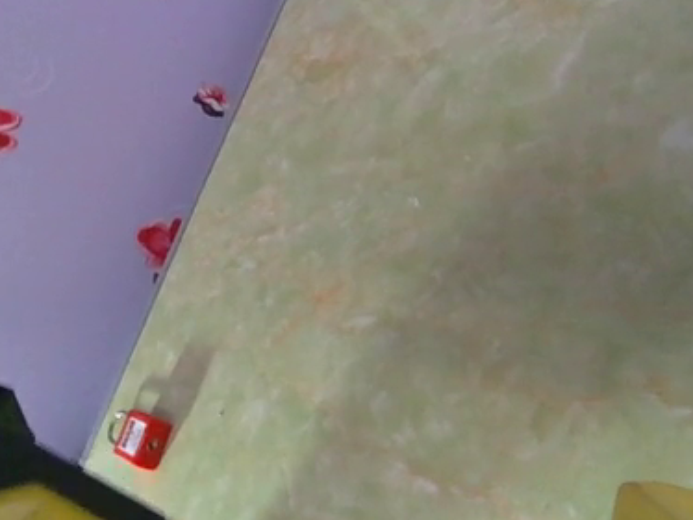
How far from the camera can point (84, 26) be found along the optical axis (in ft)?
2.403

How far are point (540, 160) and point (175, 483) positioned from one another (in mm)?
356

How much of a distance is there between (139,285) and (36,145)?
0.185 metres

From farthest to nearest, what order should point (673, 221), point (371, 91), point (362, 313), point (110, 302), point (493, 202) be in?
1. point (110, 302)
2. point (371, 91)
3. point (362, 313)
4. point (493, 202)
5. point (673, 221)

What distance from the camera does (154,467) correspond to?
0.573 metres

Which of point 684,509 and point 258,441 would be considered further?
point 258,441

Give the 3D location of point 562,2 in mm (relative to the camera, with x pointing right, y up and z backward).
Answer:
(138, 164, -461)

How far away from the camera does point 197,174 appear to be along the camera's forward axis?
2.709 feet

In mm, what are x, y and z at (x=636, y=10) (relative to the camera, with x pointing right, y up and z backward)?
(166, 143, -414)

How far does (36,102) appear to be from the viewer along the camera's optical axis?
0.708 meters

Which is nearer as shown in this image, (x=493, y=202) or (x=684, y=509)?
(x=684, y=509)

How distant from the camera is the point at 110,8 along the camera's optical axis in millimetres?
748

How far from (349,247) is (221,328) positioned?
14.4 centimetres

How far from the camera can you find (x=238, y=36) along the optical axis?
84.4 cm

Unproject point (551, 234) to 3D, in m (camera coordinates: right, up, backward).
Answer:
(0.110, 0.014, -0.392)

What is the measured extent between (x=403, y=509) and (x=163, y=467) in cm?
25.2

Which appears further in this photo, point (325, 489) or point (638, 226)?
point (325, 489)

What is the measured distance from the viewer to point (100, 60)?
29.39 inches

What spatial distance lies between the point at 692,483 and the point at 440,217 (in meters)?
0.218

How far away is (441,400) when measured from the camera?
39.9cm

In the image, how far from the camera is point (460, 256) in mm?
434

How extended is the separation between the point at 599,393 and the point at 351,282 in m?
0.201

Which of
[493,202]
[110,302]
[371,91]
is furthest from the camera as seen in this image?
[110,302]
